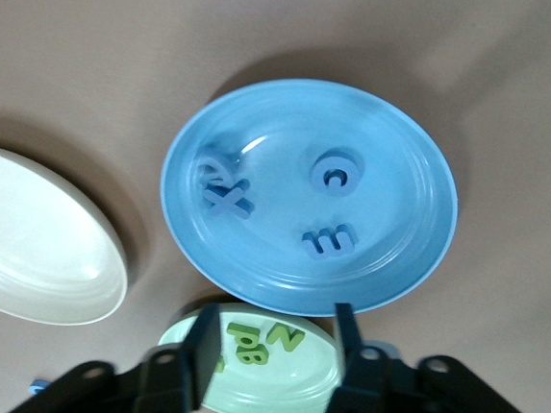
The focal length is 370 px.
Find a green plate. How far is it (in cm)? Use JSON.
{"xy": [277, 367], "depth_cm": 39.2}
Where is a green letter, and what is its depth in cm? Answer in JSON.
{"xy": [279, 331], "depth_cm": 34.1}
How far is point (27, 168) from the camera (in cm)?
26.8
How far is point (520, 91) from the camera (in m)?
0.214
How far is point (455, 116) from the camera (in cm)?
22.6
